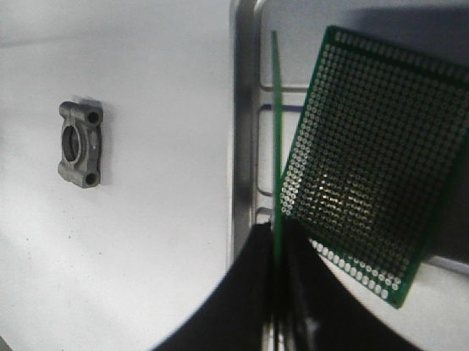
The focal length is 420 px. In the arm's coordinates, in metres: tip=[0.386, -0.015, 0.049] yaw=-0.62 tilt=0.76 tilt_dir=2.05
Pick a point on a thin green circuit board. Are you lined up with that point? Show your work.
Thin green circuit board: pixel (394, 116)
Where the gripper would land if it went straight down: (354, 225)
Offset right in the picture: about 0.016 m
Offset up in the picture: about 0.037 m
Picture right, in the arm's axes = (cos(yaw), sin(yaw)) = (cos(-0.62), sin(-0.62)) = (0.814, -0.581)
Picture up, in the arm's axes = (-sin(yaw), cos(yaw)) = (0.581, 0.814)
Move = offset right * picture right + offset up * picture up = 0.016 * (0.814, -0.581) + 0.037 * (0.581, 0.814) = (0.035, 0.021) m
Goal = tip + move = (0.386, -0.015) + (0.035, 0.021) = (0.421, 0.006) m
Length of the move = sqrt(0.035^2 + 0.021^2) = 0.041 m
Lined up (within 0.02 m)? 0.041 >= 0.02, so no
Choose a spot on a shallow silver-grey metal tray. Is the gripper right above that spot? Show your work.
Shallow silver-grey metal tray: pixel (463, 5)
Where the gripper would land if it went straight down: (354, 225)
Offset right in the picture: about 0.037 m
Offset up in the picture: about 0.069 m
Picture right, in the arm's axes = (cos(yaw), sin(yaw)) = (cos(-0.62), sin(-0.62)) = (0.814, -0.581)
Picture up, in the arm's axes = (-sin(yaw), cos(yaw)) = (0.581, 0.814)
Move = offset right * picture right + offset up * picture up = 0.037 * (0.814, -0.581) + 0.069 * (0.581, 0.814) = (0.070, 0.035) m
Goal = tip + move = (0.386, -0.015) + (0.070, 0.035) = (0.456, 0.020) m
Length of the move = sqrt(0.070^2 + 0.035^2) = 0.078 m
Lined up (within 0.02 m)? 0.078 >= 0.02, so no
